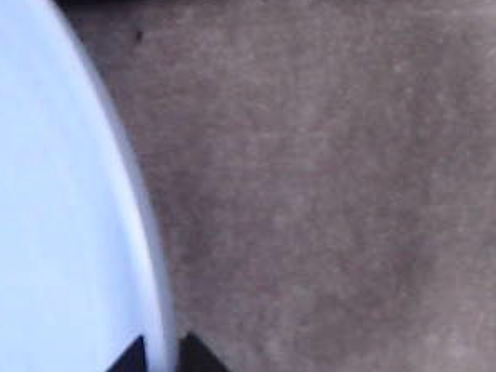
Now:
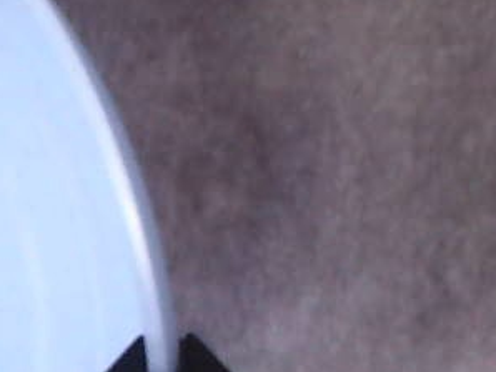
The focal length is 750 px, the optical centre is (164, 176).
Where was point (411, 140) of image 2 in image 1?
[230, 219]
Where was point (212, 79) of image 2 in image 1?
hidden
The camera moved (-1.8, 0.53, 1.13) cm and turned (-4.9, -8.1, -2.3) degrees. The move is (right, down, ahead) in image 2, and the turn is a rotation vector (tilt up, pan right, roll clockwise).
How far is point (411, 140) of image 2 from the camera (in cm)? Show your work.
In image 1: (230, 219)
Lens distortion: small
Corrected for the turn = (230, 219) rotated by (4.9, 8.1, 2.3) degrees = (338, 160)
Disparity in x = 338 - 411 = -73 px
Pixels from centre = 338 - 164 = 174 px
Depth = (focal length * move right - pixels from centre * move ahead) / disparity = (750 * (-1.8) - 174 * 1.13) / (-73) = (-1350 - 196.62) / (-73) = -1546.62 / (-73) = 21.2 cm
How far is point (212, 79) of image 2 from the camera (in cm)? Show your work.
In image 1: hidden, so can't triangulate
Depth by eye ≈ 25.6 cm
